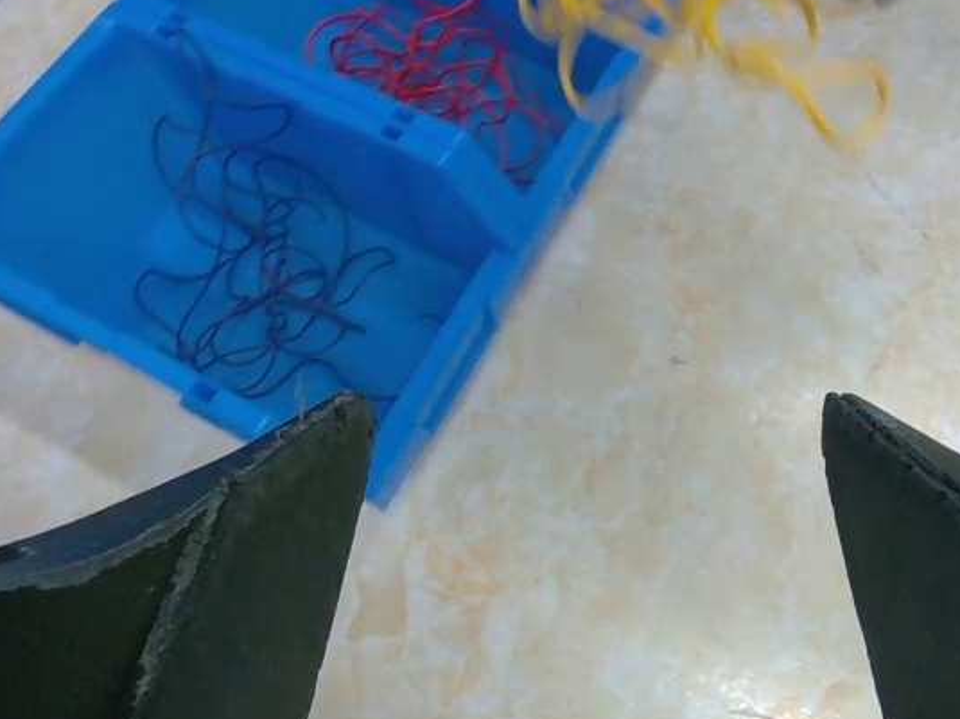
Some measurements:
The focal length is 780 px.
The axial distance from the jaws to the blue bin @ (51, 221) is 210 millimeters.
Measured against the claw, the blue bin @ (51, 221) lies left.
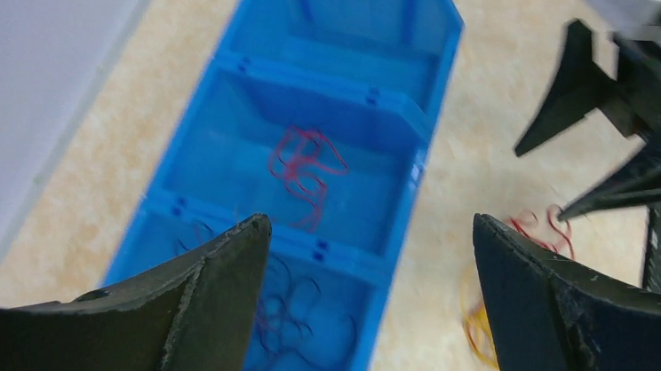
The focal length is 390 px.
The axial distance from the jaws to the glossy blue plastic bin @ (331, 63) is 358 millimeters.
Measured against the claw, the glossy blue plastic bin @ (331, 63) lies left.
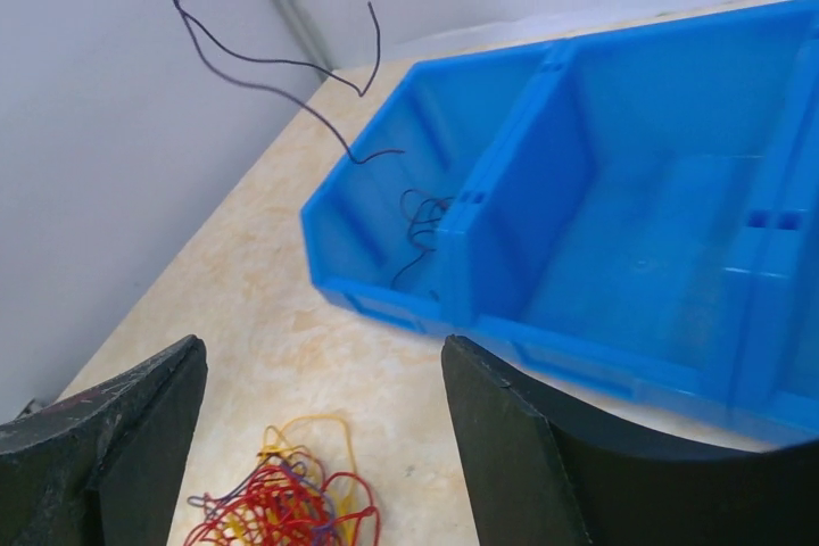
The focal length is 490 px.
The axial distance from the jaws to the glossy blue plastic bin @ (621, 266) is 155 millimeters.
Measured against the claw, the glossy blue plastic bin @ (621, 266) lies right.
